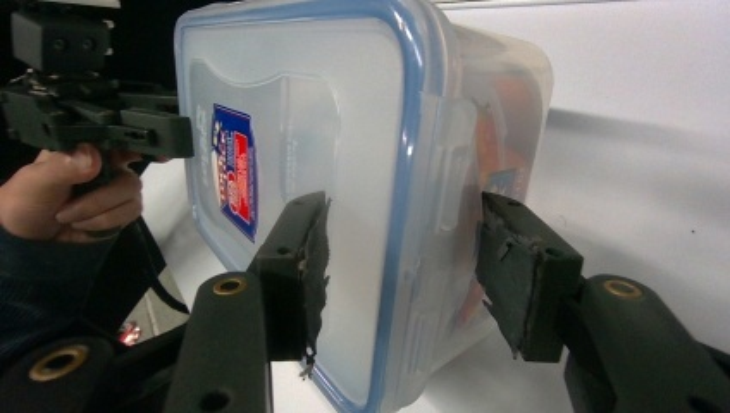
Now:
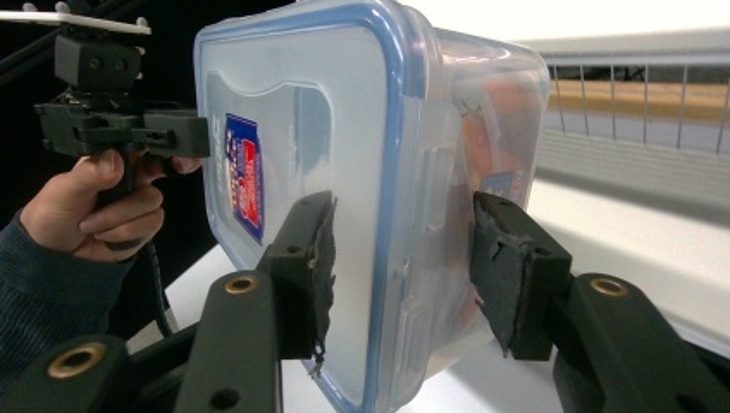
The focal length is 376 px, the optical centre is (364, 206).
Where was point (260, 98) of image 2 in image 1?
moved
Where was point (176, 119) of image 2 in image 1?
moved
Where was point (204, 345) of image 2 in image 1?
on the gripper
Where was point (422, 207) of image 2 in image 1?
moved
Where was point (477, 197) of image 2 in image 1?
moved
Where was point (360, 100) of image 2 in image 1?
moved
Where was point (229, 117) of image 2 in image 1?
moved
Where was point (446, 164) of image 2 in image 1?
moved
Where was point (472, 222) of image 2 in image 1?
moved
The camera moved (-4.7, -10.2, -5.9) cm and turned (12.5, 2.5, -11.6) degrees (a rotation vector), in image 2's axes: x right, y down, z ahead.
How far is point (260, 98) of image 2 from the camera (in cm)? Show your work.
Same point in image 1: it moved, so can't triangulate
Depth ≈ 16.9 cm
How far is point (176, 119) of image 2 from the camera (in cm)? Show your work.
Same point in image 1: it moved, so can't triangulate
Depth ≈ 20.7 cm
